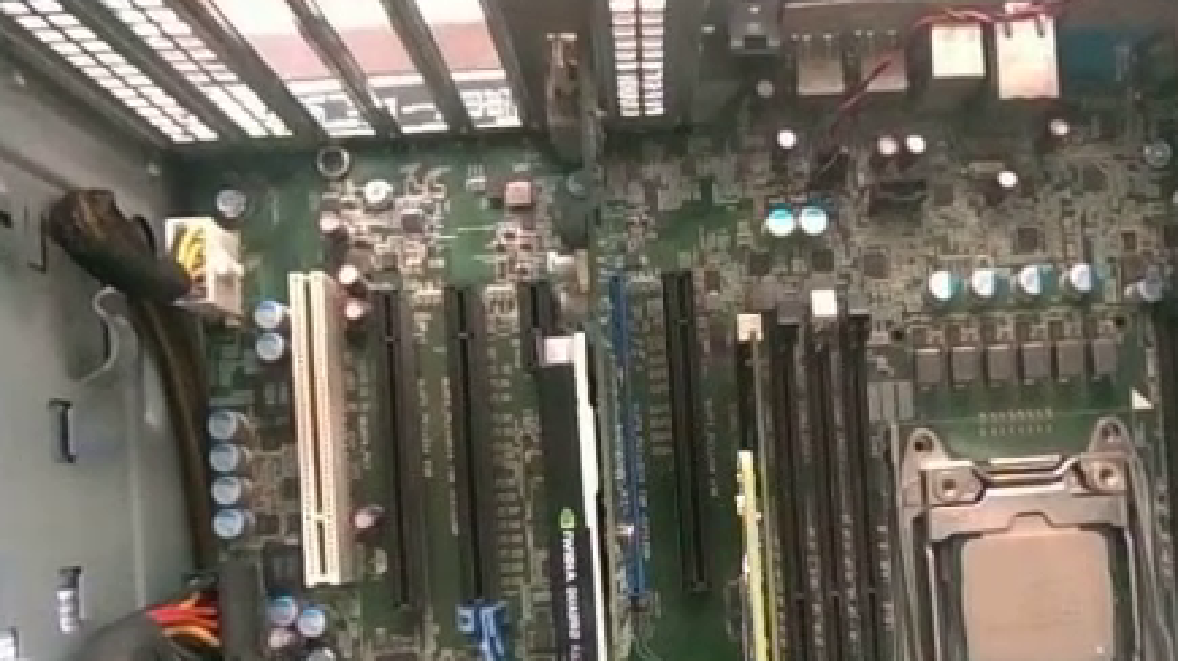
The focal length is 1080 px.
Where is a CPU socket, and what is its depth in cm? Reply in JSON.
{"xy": [1024, 570], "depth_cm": 30.6}
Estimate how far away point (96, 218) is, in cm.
24.1
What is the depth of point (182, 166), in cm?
30.2
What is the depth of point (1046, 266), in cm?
31.5
